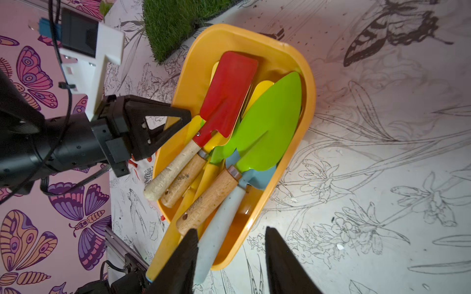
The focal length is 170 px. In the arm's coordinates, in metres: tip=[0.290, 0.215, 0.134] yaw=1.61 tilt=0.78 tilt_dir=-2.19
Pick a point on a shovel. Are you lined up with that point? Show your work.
Shovel: at (260, 139)
Where the gripper would land if lowered straight down: (298, 189)
Gap right in the picture ≈ -0.024 m
Gap up in the picture ≈ 0.054 m
Picture right, in the arm's axes = (cos(yaw), sin(yaw)) = (cos(1.61), sin(1.61)) = (-0.039, 0.999)
Picture up, in the arm's axes = (-sin(yaw), cos(yaw)) = (-0.999, -0.039)
Move = gap right · picture right + gap up · picture up = -0.024 · (-0.039, 0.999) + 0.054 · (-0.999, -0.039) = (-0.053, -0.026) m
New position = tip + move = (0.290, 0.215) + (-0.053, -0.026) = (0.237, 0.189) m
Distance to move = √((-0.053)² + (-0.026)²) = 0.059 m
Lined up (within 0.02 m)? 0.059 ≥ 0.02, so no
